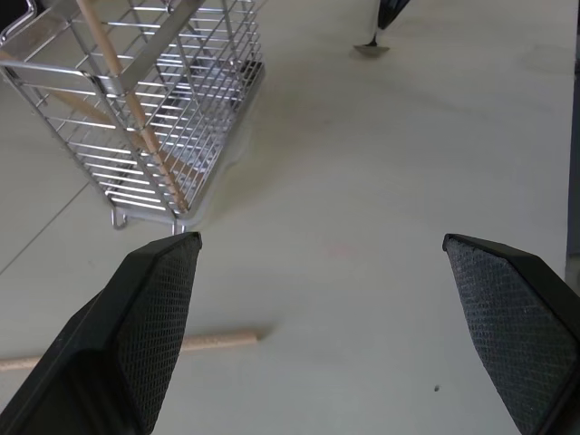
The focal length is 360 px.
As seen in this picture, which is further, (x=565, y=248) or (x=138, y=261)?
(x=565, y=248)

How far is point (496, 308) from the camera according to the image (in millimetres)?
78

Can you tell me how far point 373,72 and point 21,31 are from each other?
31.0cm

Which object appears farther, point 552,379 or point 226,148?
point 226,148

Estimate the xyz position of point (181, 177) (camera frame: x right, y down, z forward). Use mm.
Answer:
(-91, -35, 301)

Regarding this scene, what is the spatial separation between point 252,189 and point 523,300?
258 mm

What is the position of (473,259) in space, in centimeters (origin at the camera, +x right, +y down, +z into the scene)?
(4.5, 1.0, 8.7)

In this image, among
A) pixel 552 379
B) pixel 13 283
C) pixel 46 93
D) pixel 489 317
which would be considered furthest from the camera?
pixel 13 283

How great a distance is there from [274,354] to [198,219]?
0.128m

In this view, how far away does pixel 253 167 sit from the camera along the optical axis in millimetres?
326

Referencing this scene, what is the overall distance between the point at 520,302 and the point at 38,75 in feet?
0.765

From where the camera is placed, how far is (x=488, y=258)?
80 millimetres

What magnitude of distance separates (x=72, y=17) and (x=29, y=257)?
0.627 feet

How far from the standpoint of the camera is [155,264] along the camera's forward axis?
0.239 ft

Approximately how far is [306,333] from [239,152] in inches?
7.21

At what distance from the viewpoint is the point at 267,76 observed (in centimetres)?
40.3

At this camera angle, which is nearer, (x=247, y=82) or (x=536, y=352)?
(x=536, y=352)

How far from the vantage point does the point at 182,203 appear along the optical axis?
0.276m

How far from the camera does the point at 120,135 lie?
0.208 meters

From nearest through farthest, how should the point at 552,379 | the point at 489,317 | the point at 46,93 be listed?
the point at 552,379
the point at 489,317
the point at 46,93

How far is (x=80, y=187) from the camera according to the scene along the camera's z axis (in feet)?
1.090

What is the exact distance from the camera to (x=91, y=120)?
0.221 m

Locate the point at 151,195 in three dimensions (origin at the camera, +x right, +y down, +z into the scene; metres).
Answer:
(-0.106, -0.018, 0.275)
